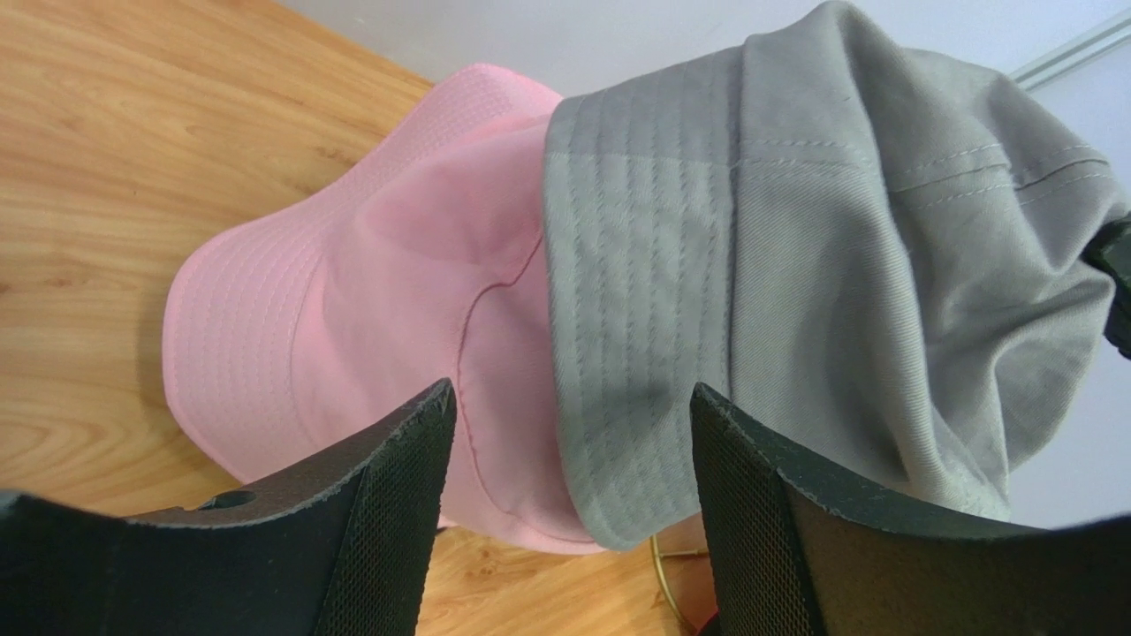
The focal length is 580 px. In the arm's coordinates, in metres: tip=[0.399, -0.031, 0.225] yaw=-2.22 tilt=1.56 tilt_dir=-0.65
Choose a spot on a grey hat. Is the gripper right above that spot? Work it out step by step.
Grey hat: at (831, 206)
Where the gripper would land: (570, 396)
Gap right in the image ≈ 0.016 m
Gap up in the image ≈ 0.031 m
Image right, in the arm's axes = (cos(yaw), sin(yaw)) = (cos(-2.22), sin(-2.22)) = (-0.605, -0.797)
Image up, in the arm's axes = (-sin(yaw), cos(yaw)) = (0.797, -0.605)
Move = gap right × image right + gap up × image up = 0.016 × (-0.605, -0.797) + 0.031 × (0.797, -0.605) = (0.015, -0.032) m
Goal = tip + move = (0.399, -0.031) + (0.015, -0.032) = (0.414, -0.063) m
Length of the move = √(0.015² + (-0.032)²) = 0.035 m
Lined up (within 0.02 m)? 0.035 ≥ 0.02, so no
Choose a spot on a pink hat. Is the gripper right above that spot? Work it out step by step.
Pink hat: at (363, 297)
Where the gripper would land: (570, 396)
Gap right in the image ≈ -0.035 m
Gap up in the image ≈ 0.055 m
Image right, in the arm's axes = (cos(yaw), sin(yaw)) = (cos(-2.22), sin(-2.22)) = (-0.605, -0.797)
Image up, in the arm's axes = (-sin(yaw), cos(yaw)) = (0.797, -0.605)
Move = gap right × image right + gap up × image up = -0.035 × (-0.605, -0.797) + 0.055 × (0.797, -0.605) = (0.065, -0.005) m
Goal = tip + move = (0.399, -0.031) + (0.065, -0.005) = (0.464, -0.036) m
Length of the move = √(0.065² + (-0.005)²) = 0.065 m
Lined up (within 0.02 m)? 0.065 ≥ 0.02, so no
